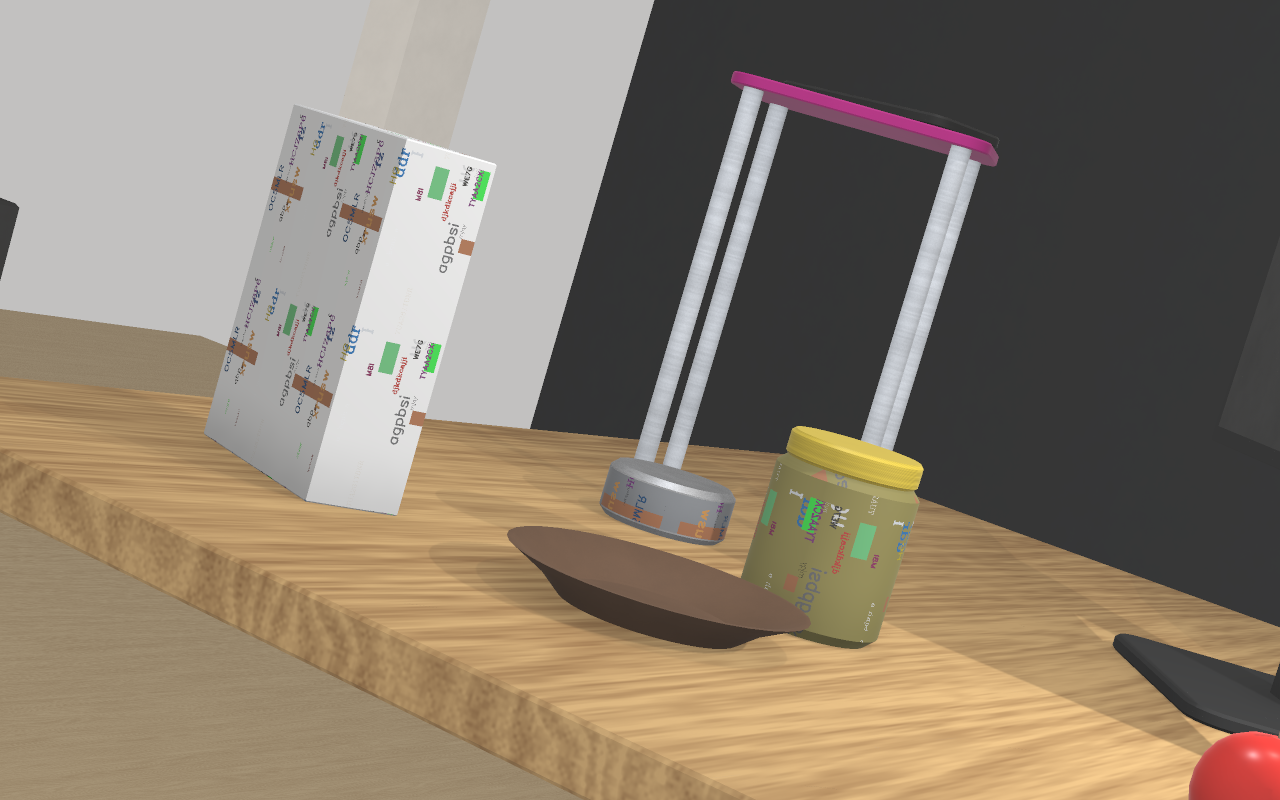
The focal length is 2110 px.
What depth would a depth sensor at the camera report for the box at (347, 309)? No need to be exact.

Somewhere near 1.11 metres.

How far does the camera sit from the plate at (657, 588)? No need to be exact.

The plate at (657, 588) sits about 1.13 metres away.

If I'm looking through this camera, how far away is the jar at (835, 533)? No need to be exact.

It's about 1.13 metres away.

What's the depth of the can at (667, 501) in this frame? No need to be exact.

It's 1.34 metres away.

